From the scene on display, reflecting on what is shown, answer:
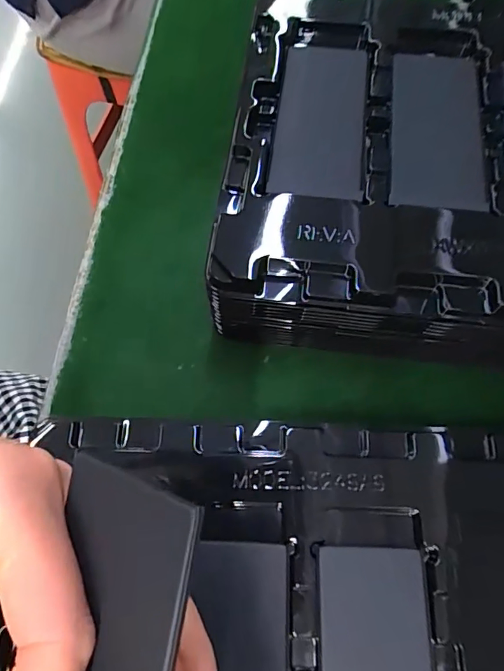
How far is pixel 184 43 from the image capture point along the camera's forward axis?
1.188 feet

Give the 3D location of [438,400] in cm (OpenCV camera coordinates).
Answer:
(10.5, 3.7, 26.6)

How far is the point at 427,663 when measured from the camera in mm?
202

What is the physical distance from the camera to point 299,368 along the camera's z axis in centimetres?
27.0

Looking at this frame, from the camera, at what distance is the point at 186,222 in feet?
0.997

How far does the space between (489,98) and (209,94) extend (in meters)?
0.186

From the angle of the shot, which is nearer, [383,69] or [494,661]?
[494,661]

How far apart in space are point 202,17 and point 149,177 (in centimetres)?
15.0

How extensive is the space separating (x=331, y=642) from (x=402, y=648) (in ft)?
0.101

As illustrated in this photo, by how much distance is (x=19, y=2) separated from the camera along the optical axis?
645 mm

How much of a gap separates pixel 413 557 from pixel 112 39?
2.366 feet

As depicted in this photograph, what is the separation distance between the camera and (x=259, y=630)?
0.207m

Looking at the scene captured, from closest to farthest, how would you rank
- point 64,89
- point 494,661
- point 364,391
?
point 494,661 → point 364,391 → point 64,89

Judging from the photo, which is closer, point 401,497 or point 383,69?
point 401,497

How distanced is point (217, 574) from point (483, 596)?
0.119 metres

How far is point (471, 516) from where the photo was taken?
218 mm

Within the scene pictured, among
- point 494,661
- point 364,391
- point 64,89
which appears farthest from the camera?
point 64,89

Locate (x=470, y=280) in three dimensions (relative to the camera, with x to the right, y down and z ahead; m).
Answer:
(0.099, -0.025, 0.212)

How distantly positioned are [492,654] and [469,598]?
0.022 m

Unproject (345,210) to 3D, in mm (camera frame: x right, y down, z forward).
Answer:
(45, -61, 229)

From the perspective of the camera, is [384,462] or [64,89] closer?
[384,462]

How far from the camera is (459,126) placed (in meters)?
0.255

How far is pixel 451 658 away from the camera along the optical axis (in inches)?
7.99
